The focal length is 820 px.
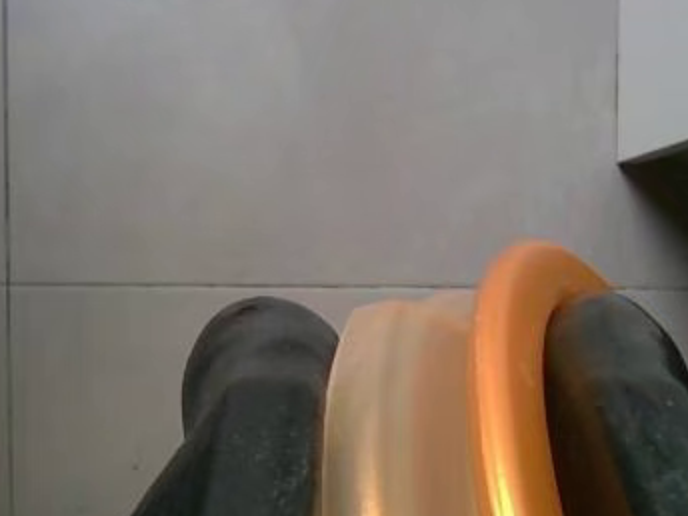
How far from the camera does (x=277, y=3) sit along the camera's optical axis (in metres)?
0.665

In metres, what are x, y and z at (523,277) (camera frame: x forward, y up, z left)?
(0.089, -0.002, -0.020)

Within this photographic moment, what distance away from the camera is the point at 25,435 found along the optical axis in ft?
2.131

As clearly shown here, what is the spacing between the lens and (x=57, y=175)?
656mm

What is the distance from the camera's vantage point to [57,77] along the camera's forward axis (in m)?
0.657

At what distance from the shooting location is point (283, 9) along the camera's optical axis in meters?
0.665

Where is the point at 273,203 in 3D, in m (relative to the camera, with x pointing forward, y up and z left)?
(0.661, 0.043, 0.056)

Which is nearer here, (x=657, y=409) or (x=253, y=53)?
(x=657, y=409)

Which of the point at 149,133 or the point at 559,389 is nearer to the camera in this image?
the point at 559,389

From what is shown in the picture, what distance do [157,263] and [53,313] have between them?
0.092 meters

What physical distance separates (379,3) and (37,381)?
41.3 cm

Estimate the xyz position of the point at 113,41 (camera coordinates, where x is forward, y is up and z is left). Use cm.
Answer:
(65.9, 17.2, 18.3)

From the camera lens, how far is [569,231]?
671 mm

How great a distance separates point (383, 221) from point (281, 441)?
1.958ft

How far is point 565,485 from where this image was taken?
7.0 centimetres

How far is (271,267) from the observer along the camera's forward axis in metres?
0.659

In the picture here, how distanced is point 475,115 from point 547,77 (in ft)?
0.227

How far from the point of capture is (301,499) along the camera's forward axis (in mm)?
66

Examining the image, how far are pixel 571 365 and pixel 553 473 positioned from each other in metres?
0.012

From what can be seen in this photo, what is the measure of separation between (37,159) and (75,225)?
0.060m

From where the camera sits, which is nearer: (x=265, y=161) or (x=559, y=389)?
(x=559, y=389)
